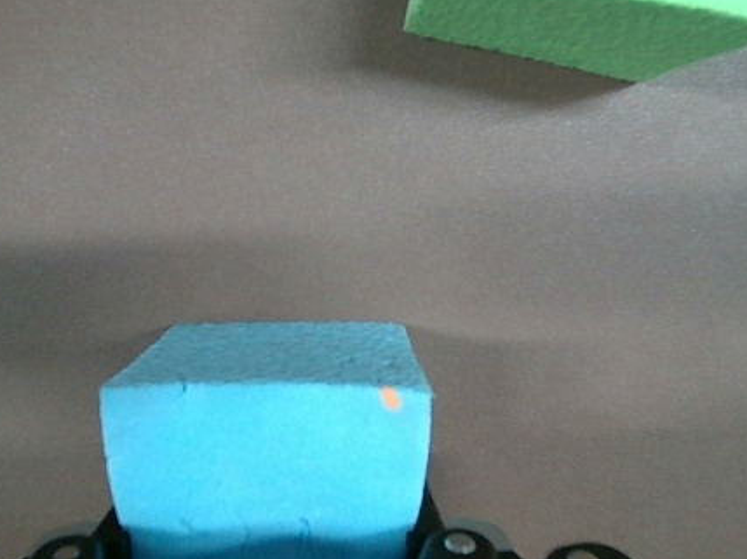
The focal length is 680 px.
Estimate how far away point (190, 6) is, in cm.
16.7
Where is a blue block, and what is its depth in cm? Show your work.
Pixel: (270, 444)
Endpoints: (112, 485), (422, 485)
Span in pixels = 422 - 112 = 310 px
Physical span ≈ 5.4 cm
Distance = focal length × physical span / span in pixels = 680 × 5.4 / 310 = 11.8 cm
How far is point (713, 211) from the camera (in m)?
0.166
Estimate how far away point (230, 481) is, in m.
0.116
